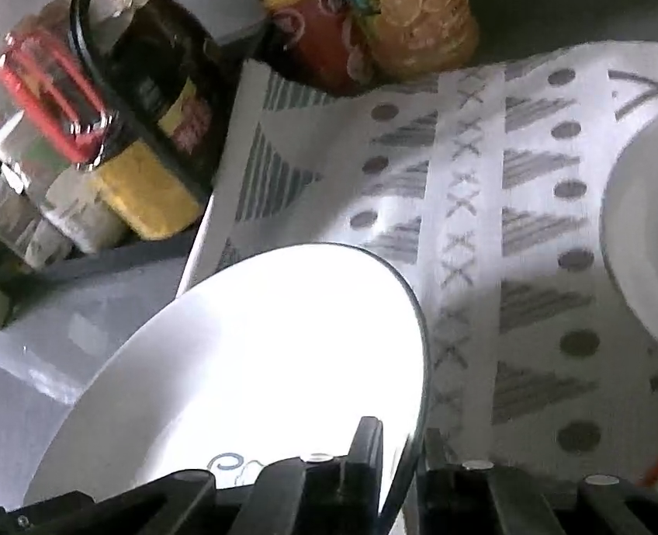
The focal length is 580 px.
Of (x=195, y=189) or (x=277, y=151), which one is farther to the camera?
(x=277, y=151)

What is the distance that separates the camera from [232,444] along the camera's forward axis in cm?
19.6

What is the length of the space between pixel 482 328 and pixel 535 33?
0.23 m

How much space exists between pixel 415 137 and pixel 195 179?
140 mm

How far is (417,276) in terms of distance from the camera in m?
0.29

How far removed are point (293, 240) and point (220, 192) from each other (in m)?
0.05

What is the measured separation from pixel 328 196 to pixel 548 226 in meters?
0.14

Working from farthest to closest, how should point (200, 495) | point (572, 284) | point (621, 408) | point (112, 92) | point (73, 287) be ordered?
point (73, 287)
point (112, 92)
point (572, 284)
point (621, 408)
point (200, 495)

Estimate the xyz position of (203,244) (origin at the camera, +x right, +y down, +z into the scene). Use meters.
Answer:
(-0.075, -0.014, 0.338)

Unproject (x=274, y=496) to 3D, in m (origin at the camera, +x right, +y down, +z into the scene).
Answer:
(-0.009, 0.035, 0.083)

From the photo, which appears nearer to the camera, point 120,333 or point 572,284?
point 572,284

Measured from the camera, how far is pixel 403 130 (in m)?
0.37

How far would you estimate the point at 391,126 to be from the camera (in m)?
0.38

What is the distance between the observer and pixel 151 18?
14.15 inches

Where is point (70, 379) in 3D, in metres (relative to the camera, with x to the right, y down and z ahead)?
(-0.196, 0.080, 0.397)

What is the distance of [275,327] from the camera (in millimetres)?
204

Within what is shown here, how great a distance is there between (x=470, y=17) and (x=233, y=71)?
0.17 m

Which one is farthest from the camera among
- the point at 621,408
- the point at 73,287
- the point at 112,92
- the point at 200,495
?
the point at 73,287

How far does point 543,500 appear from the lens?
77mm

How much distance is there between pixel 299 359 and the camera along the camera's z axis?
194 millimetres

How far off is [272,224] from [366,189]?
2.59 inches

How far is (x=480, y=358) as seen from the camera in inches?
9.91

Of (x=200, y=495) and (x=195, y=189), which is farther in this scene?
(x=195, y=189)
